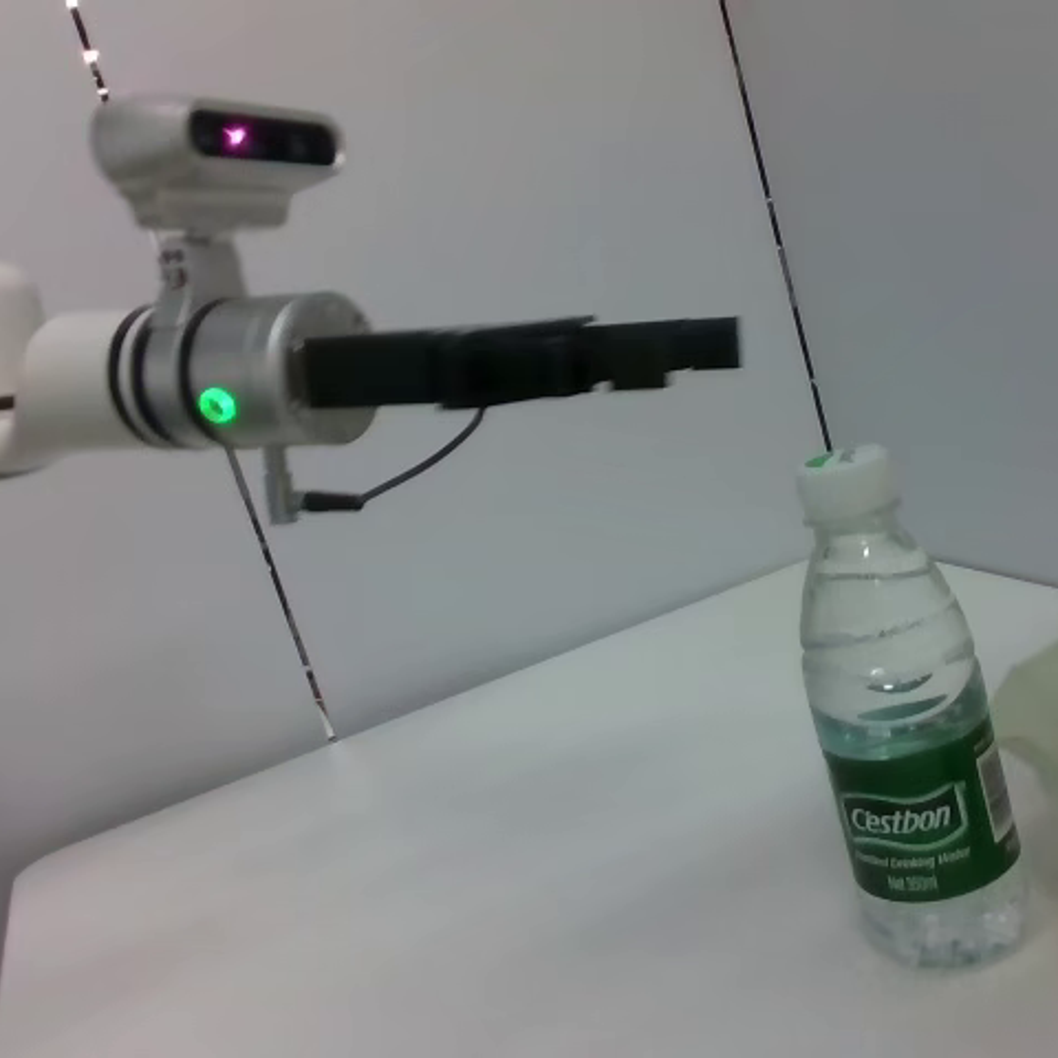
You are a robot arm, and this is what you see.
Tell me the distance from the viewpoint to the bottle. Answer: 435 millimetres
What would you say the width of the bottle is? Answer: 58 millimetres
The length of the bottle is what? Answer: 179 millimetres
